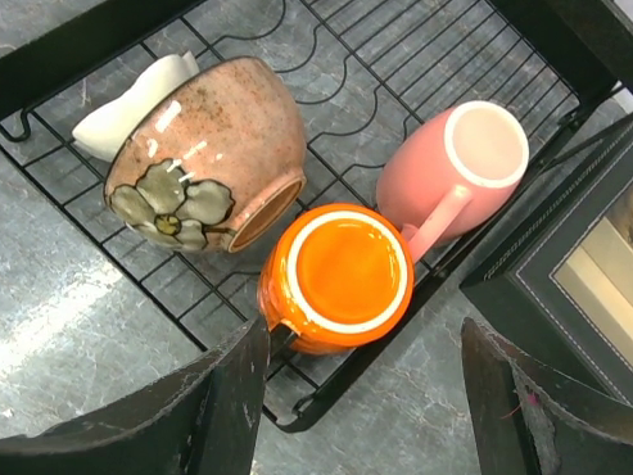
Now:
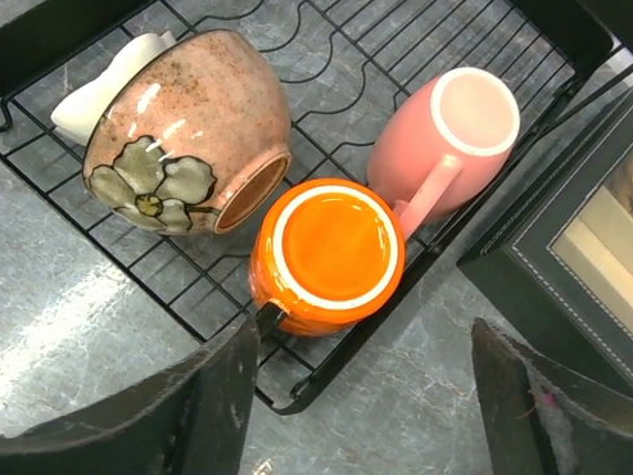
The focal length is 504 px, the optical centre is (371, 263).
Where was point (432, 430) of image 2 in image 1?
[430, 450]
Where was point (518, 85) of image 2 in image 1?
[524, 113]
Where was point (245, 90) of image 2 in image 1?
[267, 117]
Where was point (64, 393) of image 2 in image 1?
[71, 403]
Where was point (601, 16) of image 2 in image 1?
[615, 69]
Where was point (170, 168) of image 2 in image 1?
[191, 191]
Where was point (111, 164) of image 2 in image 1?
[133, 185]
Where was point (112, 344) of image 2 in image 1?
[120, 355]
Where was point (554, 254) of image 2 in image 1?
[555, 282]
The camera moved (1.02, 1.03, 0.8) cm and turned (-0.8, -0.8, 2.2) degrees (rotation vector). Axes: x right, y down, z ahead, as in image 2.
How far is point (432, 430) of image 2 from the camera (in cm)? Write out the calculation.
Same point in image 1: (430, 450)
Lens distortion: small
With the camera's turn undone = (430, 450) rotated by (0.8, 0.8, -2.2) degrees = (444, 440)
Disparity in x = 444 - 432 = 12 px
Pixels from centre = 444 - 371 = 73 px
Depth = (focal length * move right - pixels from centre * move ahead) / disparity = (504 * 1.02 - 73 * 0.8) / 12 = (514.08 - 58.4) / 12 = 455.68 / 12 = 38.0 cm
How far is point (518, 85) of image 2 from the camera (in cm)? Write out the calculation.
Same point in image 1: (524, 113)
Lens distortion: small
With the camera's turn undone = (524, 113) rotated by (0.8, 0.8, -2.2) degrees = (526, 99)
Disparity in y = 99 - 85 = 14 px
Pixels from centre = 99 - 263 = -164 px
Depth = (focal length * move down - pixels from centre * move ahead) / disparity = (504 * 1.03 - (-164) * 0.8) / 14 = (519.12 - (-131.2)) / 14 = 650.32 / 14 = 46.5 cm
